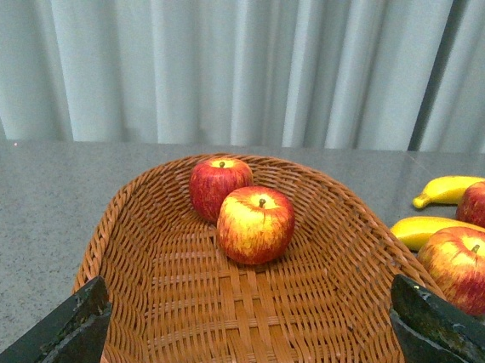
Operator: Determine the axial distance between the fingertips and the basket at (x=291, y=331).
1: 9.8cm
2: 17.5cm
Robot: 1
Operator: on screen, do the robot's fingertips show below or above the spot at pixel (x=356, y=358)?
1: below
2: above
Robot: 2
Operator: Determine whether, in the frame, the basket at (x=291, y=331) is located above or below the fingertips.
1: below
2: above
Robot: 1
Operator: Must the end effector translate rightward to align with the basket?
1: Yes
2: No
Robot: 1
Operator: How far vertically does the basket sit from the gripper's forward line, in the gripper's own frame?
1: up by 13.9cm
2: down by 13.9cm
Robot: 2
